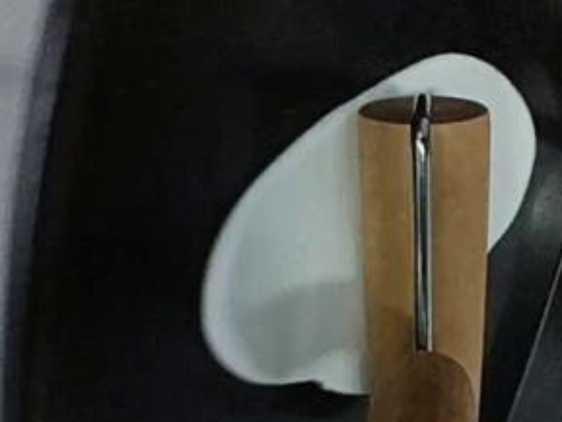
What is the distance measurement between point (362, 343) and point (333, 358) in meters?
0.01

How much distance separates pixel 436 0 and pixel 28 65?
4.05 inches

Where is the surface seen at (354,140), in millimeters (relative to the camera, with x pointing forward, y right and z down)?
(156, 17, -16)

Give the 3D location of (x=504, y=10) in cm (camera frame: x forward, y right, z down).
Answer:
(18.2, 6.3, -6.0)

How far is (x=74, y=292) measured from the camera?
0.408 feet

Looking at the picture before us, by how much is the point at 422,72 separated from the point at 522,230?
8.8 cm

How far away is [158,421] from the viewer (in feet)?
0.48

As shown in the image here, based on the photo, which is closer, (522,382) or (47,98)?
(47,98)

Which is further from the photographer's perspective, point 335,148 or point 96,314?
point 335,148

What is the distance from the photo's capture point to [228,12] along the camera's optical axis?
0.13 m

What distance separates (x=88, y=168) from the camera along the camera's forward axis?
0.392 ft

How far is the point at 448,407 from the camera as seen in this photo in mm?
118

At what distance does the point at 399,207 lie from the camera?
0.468 feet

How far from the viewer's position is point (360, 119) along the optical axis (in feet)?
0.49

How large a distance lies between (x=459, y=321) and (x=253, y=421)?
5.9 centimetres

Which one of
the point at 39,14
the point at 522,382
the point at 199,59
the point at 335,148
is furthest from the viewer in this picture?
the point at 522,382

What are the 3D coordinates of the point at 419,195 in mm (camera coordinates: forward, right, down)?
(139, 29, -3)

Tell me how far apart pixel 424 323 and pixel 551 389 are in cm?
15.2

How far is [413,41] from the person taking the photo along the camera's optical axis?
0.532 feet

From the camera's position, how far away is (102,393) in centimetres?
13.4

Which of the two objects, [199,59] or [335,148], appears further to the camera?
[335,148]

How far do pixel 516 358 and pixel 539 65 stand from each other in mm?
122

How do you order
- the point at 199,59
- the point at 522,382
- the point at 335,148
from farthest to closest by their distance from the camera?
the point at 522,382 → the point at 335,148 → the point at 199,59
